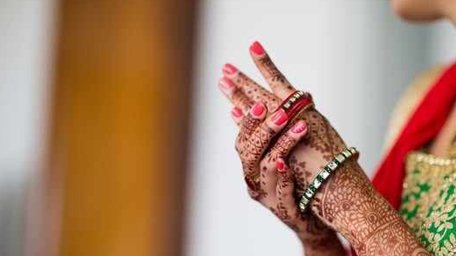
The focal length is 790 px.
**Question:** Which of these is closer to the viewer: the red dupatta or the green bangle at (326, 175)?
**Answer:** Between the red dupatta and the green bangle at (326, 175), the one closer to the camera is the green bangle.

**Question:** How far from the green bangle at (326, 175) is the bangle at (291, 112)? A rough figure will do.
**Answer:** The straight-line distance between the bangle at (291, 112) and the green bangle at (326, 175) is 6 centimetres.

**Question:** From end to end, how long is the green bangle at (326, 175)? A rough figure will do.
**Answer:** The actual length of the green bangle at (326, 175) is close to 6 centimetres.

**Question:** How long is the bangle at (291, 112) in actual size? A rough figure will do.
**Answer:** The real-world length of the bangle at (291, 112) comes to approximately 6 centimetres.

